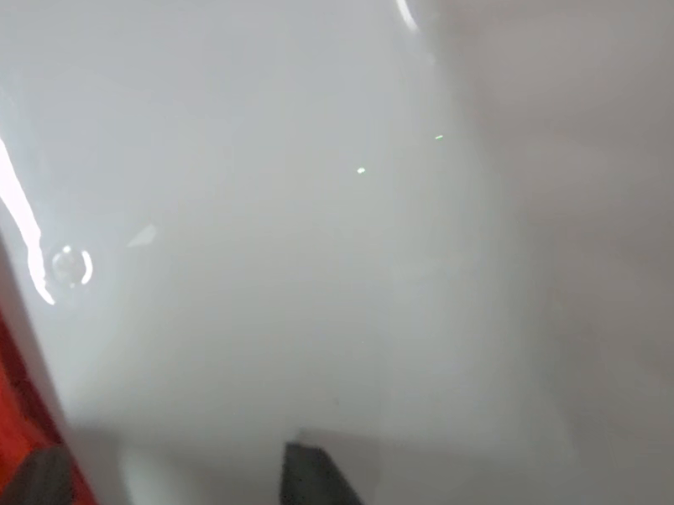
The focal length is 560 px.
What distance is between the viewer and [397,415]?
0.12 m

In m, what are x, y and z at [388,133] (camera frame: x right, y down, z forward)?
(0.008, -0.020, 0.106)

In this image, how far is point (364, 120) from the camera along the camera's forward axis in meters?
0.10

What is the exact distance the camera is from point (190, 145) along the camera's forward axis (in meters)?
0.10

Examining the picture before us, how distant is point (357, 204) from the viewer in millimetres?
108

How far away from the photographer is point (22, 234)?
3.69 inches

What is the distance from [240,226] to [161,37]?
0.115 ft

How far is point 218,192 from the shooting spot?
10.1 centimetres

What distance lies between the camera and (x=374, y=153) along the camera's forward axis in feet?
0.35

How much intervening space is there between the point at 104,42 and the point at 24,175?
2.7 cm

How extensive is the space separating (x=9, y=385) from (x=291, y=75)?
73mm

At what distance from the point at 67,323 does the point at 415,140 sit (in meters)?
0.07

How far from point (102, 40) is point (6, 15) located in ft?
0.06

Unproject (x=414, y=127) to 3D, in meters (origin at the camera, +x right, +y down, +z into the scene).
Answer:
(0.013, -0.021, 0.107)

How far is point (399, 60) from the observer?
0.338 ft

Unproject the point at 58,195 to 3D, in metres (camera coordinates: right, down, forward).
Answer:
(-0.050, -0.009, 0.094)

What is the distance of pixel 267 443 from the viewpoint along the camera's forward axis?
115mm

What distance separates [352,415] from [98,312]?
52 mm
